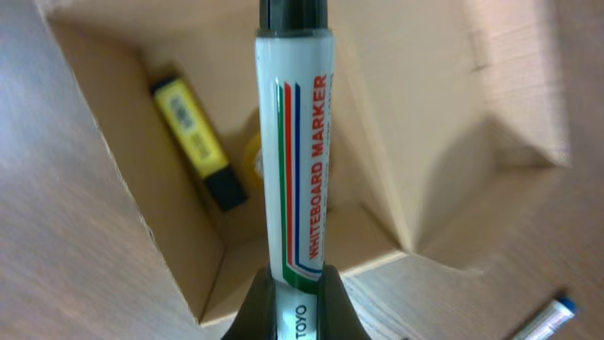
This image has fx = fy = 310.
### Estimate the yellow highlighter at pixel 175,99's real width, not how big it looks in the image.
2.7 centimetres.

### How long would the yellow highlighter at pixel 175,99 be if I held it up to a ruler?
11.4 centimetres.

### Which has the larger depth value, the black cap at pixel 288,15 or the yellow highlighter at pixel 175,99?
The yellow highlighter.

